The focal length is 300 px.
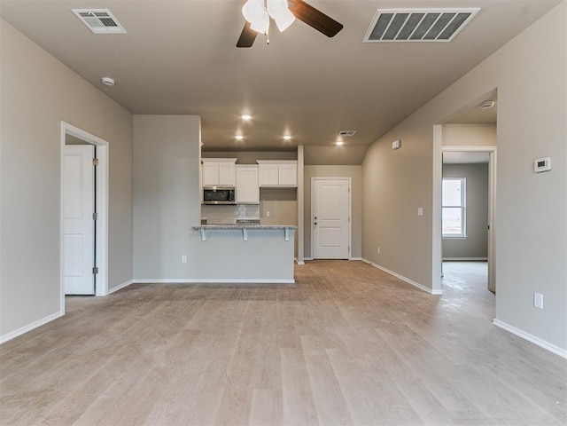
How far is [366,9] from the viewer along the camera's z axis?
93.5 inches

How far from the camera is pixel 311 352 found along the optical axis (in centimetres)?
240

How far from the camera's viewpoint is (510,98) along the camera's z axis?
2.87 m

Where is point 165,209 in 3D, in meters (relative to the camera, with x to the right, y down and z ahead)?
(-1.91, -0.05, 4.93)

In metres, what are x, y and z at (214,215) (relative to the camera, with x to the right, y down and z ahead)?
(-1.65, 0.05, 7.34)

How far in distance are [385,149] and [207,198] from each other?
404 centimetres

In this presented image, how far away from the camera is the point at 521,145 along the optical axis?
2.75 meters

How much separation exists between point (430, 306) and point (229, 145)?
16.9 feet

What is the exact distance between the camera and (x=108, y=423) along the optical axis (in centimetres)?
156

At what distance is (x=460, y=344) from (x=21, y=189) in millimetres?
4083

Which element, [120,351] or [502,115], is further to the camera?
[502,115]

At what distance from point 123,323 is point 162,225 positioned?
2.09 metres

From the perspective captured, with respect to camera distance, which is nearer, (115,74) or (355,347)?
(355,347)

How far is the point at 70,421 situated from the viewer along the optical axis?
62.6 inches

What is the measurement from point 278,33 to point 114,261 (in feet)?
12.2

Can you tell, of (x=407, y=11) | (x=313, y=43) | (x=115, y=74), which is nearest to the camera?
(x=407, y=11)

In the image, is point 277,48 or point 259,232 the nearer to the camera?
point 277,48

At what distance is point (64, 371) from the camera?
6.90 feet

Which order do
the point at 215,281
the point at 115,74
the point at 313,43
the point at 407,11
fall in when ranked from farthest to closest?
the point at 215,281
the point at 115,74
the point at 313,43
the point at 407,11

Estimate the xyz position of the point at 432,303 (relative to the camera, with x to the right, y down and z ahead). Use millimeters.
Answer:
(1859, 1131, 3791)

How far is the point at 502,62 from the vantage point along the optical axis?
2939 millimetres

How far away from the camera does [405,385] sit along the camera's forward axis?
6.33ft

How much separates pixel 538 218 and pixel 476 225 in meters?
6.44
